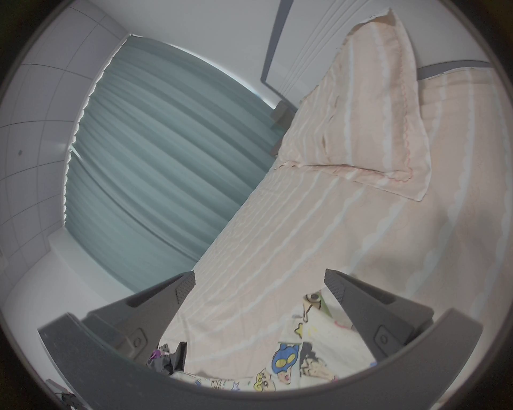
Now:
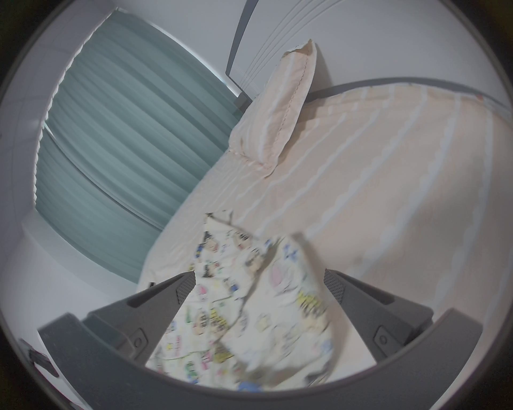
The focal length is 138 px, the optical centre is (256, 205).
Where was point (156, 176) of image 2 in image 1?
[190, 201]
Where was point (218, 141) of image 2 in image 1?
[258, 159]
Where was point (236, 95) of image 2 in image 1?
[273, 107]
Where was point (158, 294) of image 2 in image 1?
on the gripper
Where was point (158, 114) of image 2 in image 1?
[189, 134]
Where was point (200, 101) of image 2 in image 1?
[234, 117]
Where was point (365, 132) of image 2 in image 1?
out of view
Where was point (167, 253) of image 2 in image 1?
[206, 304]
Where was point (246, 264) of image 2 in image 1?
out of view
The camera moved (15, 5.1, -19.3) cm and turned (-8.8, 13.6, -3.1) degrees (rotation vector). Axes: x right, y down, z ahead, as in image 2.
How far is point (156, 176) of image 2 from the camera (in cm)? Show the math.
Same point in image 1: (190, 201)
Lens distortion: too large to triangulate
Depth by eye ≈ 126.8 cm
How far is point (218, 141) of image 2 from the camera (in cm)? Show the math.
Same point in image 1: (258, 159)
Lens distortion: small
Without the rotation = (258, 159) rotated by (8.8, -13.6, 3.1) degrees = (227, 132)
Shift in x = 227 − 218 = 9 px, too small to triangulate
Depth by eye ≈ 133.8 cm
